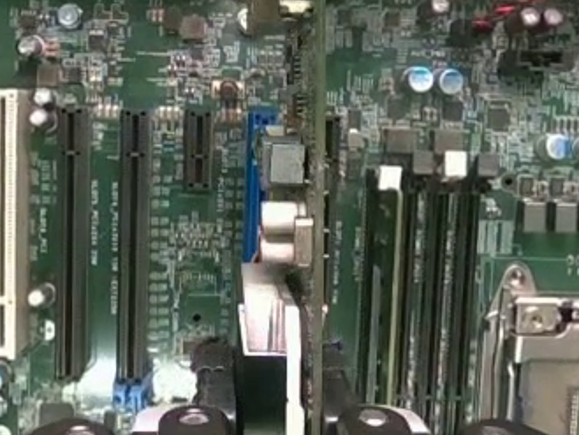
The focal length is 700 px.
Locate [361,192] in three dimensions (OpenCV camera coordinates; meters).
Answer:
(0.023, -0.008, 0.230)

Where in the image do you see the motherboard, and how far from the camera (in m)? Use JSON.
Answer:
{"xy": [125, 51], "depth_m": 0.217}

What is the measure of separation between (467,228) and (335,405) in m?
0.125

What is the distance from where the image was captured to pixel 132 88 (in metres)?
0.219

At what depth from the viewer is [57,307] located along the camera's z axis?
22.4cm

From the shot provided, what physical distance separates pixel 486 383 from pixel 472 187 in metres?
0.068

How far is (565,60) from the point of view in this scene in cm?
22.9

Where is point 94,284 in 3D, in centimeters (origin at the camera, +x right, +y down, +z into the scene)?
(-6.5, 2.2, 22.6)

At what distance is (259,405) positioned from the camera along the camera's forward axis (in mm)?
125

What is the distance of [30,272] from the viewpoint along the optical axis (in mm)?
222

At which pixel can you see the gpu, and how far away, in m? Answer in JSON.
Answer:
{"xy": [282, 243], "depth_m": 0.137}

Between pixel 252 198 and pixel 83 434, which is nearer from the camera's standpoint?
pixel 83 434

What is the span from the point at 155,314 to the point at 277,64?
0.091 meters

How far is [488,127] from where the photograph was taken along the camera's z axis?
23.2cm

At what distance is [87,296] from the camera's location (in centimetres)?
22.6

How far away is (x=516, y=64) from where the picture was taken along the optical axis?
8.80 inches

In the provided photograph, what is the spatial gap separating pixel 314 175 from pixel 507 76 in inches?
4.98

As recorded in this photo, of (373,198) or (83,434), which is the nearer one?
(83,434)

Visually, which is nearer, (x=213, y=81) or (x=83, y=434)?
(x=83, y=434)
